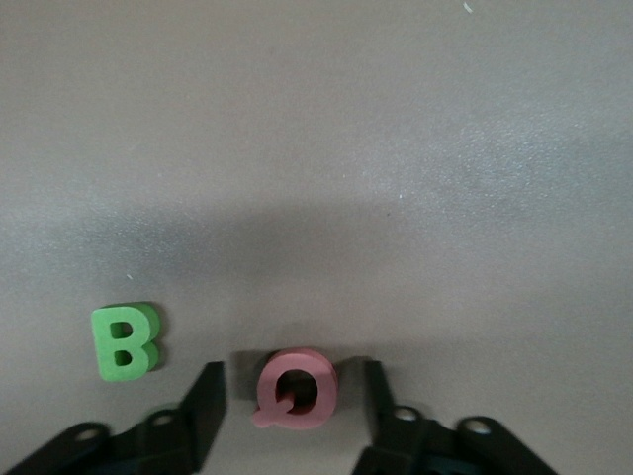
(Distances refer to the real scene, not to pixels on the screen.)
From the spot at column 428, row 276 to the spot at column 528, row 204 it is 5 centimetres.
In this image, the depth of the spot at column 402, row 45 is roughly 15 centimetres.
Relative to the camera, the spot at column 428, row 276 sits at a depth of 15 centimetres.
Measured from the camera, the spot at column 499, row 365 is 15 centimetres away.
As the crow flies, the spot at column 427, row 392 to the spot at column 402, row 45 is 14 centimetres.
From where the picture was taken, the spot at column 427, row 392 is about 16 centimetres away.
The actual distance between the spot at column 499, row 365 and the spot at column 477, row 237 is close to 5 centimetres.
